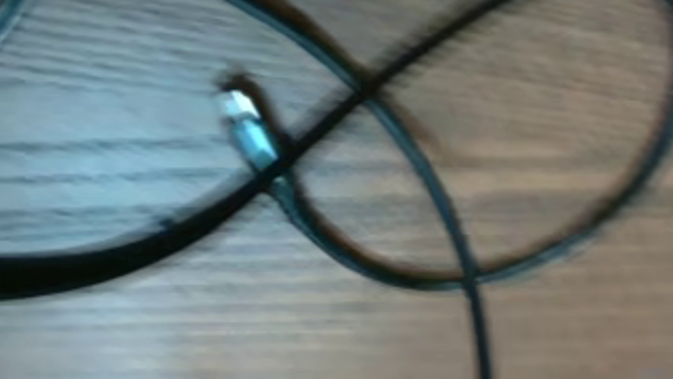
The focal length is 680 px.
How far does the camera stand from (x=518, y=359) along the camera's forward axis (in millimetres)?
245

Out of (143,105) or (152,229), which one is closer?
(143,105)

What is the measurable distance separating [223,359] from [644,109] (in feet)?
0.484

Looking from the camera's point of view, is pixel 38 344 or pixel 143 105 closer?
pixel 143 105

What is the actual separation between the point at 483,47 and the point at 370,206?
0.175 ft

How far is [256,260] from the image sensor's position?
0.201m

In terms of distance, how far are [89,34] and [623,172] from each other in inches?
5.92

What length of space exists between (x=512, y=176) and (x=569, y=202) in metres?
0.022

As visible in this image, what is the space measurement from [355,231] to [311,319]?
0.038m

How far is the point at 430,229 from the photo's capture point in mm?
203

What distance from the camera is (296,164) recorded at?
183 mm

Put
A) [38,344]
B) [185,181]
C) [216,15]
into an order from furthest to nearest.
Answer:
1. [38,344]
2. [185,181]
3. [216,15]

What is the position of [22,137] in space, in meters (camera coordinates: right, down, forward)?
(-0.079, -0.013, 0.166)

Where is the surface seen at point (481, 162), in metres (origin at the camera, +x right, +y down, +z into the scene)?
(0.039, -0.007, 0.191)

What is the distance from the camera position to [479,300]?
22.4cm

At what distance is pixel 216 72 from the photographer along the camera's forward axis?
0.537 feet

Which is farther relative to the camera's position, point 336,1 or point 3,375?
point 3,375

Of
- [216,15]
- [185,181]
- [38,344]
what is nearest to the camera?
[216,15]

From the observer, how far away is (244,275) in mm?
203

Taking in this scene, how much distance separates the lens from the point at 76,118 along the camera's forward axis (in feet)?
0.541

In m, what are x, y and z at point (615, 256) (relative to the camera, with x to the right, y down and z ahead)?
(0.088, 0.022, 0.221)

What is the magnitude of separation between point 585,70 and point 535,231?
53mm

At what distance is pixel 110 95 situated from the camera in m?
0.163
